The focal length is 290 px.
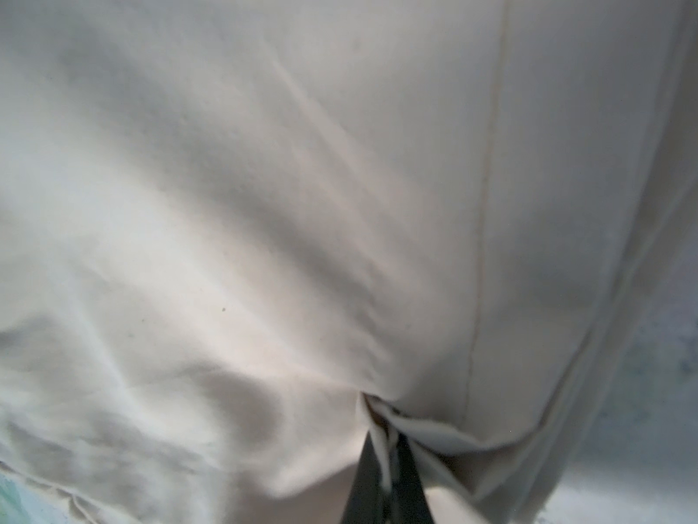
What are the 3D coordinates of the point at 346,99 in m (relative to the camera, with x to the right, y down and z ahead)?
(0.000, -0.032, 0.064)

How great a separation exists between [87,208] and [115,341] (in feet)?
0.16

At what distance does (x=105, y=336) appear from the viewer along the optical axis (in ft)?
0.39

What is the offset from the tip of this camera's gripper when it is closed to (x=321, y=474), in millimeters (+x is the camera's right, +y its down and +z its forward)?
(-20, 20, 17)

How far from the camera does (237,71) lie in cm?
7.0

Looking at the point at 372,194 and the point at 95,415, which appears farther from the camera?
the point at 95,415

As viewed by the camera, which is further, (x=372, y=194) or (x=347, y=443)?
(x=347, y=443)

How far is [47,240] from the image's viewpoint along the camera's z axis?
0.11 metres

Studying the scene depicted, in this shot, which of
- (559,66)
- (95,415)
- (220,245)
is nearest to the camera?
(559,66)

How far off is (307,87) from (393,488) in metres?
0.09

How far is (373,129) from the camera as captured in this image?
0.212ft

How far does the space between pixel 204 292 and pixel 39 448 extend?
143 millimetres

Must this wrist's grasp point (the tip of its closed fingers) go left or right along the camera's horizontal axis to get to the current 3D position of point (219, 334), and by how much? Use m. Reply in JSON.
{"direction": "left", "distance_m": 0.050}

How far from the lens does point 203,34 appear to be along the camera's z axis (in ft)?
0.23

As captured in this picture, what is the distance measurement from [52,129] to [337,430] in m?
0.11

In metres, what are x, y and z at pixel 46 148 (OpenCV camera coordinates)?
(-0.081, -0.029, 0.091)

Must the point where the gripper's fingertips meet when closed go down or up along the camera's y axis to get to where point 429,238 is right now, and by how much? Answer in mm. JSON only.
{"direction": "up", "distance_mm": 59}

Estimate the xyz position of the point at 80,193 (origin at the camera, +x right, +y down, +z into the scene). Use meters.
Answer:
(-0.075, -0.018, 0.094)

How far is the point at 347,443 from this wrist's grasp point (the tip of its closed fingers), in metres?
0.01

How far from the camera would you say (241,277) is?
0.08 meters

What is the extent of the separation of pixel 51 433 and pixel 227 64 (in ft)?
0.60

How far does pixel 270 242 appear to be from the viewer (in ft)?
0.26

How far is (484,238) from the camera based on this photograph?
0.06 metres

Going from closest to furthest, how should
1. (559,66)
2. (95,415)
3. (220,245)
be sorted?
(559,66) → (220,245) → (95,415)

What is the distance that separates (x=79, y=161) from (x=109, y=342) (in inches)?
2.48

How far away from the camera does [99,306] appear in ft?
0.37

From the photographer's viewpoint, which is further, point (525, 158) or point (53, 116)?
point (53, 116)
